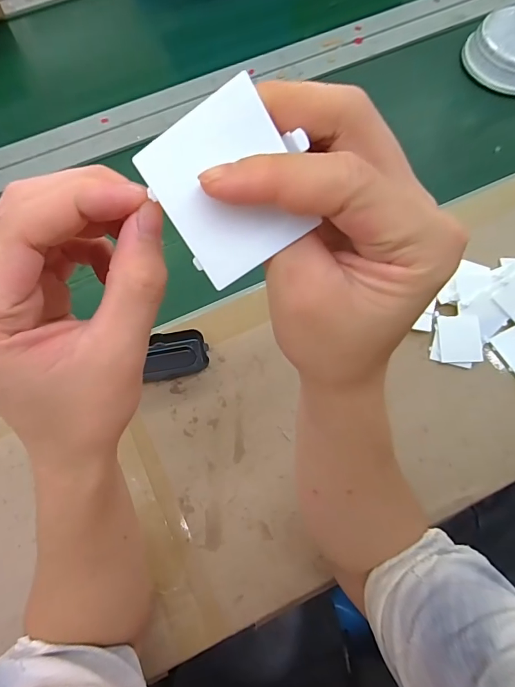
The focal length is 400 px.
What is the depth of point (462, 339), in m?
0.476
